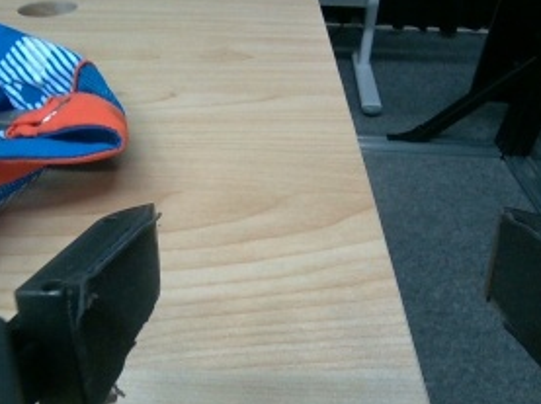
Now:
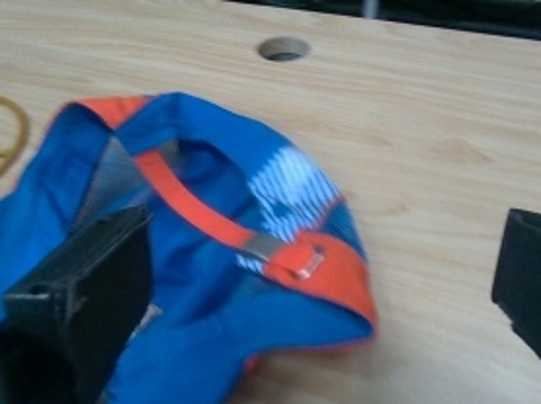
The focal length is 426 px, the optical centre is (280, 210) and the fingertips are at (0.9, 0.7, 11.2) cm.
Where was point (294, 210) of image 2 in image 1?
[43, 87]
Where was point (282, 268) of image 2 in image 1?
[25, 124]
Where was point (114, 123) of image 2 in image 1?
out of view
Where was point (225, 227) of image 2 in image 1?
out of view
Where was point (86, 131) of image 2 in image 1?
out of view
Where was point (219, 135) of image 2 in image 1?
out of view
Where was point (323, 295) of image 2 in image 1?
[68, 124]
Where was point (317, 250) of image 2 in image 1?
[64, 102]
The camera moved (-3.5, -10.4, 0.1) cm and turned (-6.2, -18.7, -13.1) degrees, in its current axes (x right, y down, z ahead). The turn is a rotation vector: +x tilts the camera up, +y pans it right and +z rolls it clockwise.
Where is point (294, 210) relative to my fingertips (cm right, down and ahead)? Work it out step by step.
Match in image 1: (43, 87)
Lens distortion: small
Without the rotation = (43, 87) rotated by (6.2, 18.7, 13.1) degrees = (231, 18)
Shift in y = 18 - 210 = -192 px
Pixels from centre = 18 - 210 = -192 px
Depth = (focal length * move down - pixels from centre * move ahead) / shift = (426 * (-10.4) - (-192) * 0.1) / (-192) = (-4430.4 - (-19.2)) / (-192) = -4411.2 / (-192) = 23.0 cm
Right of the camera = (x - centre x) * depth / focal length = (294 - 280) * 23.0 / 426 = 0.8 cm
Down from the camera = (y - centre y) * depth / focal length = (210 - 210) * 23.0 / 426 = 0.0 cm
Offset = (right, down, depth) - fingertips = (0.8, 0.0, 23.0) - (0.9, 0.7, 11.2) = (-0.1, -0.7, 11.8) cm
Is that point where the fingertips would close? no
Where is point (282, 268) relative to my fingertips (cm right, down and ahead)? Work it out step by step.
Match in image 1: (25, 124)
Lens distortion: small
Without the rotation = (25, 124) rotated by (6.2, 18.7, 13.1) degrees = (210, 52)
Shift in y = 52 - 268 = -216 px
Pixels from centre = 52 - 210 = -158 px
Depth = (focal length * move down - pixels from centre * move ahead) / shift = (426 * (-10.4) - (-158) * 0.1) / (-216) = (-4430.4 - (-15.8)) / (-216) = -4414.6 / (-216) = 20.4 cm
Right of the camera = (x - centre x) * depth / focal length = (282 - 280) * 20.4 / 426 = 0.1 cm
Down from the camera = (y - centre y) * depth / focal length = (268 - 210) * 20.4 / 426 = 2.8 cm
Offset = (right, down, depth) - fingertips = (0.1, 2.8, 20.4) - (0.9, 0.7, 11.2) = (-0.8, 2.1, 9.2) cm
Is that point where the fingertips would close? no
